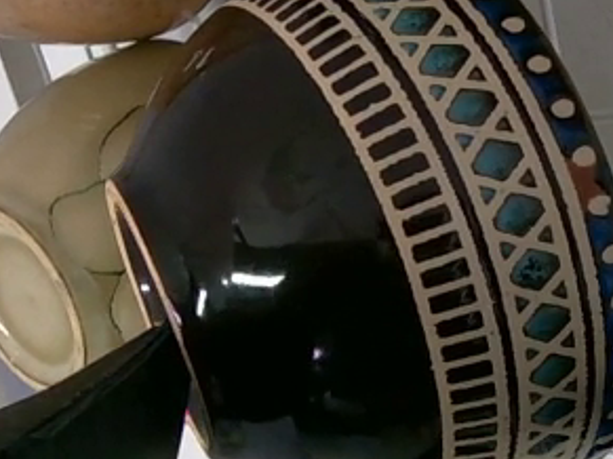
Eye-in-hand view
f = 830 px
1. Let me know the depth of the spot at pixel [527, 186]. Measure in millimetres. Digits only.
106
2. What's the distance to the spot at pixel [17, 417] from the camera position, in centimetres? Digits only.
10.5
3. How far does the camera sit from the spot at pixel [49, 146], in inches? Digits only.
8.4
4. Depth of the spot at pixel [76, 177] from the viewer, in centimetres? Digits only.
20.5
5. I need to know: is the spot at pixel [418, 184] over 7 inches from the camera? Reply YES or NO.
NO
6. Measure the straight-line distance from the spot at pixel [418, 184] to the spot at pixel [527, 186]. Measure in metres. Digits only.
0.015
